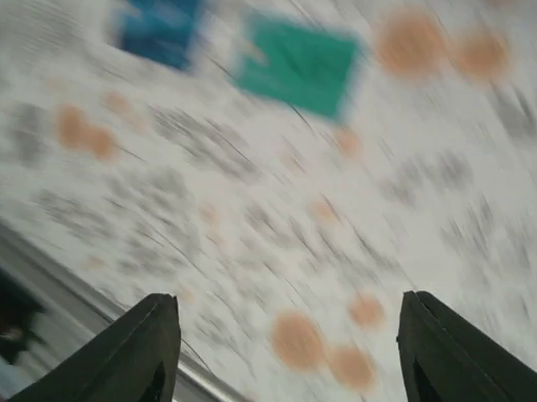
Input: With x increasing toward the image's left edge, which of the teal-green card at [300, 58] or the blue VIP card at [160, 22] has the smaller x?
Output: The teal-green card
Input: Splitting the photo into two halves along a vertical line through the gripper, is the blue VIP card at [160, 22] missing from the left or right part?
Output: Right
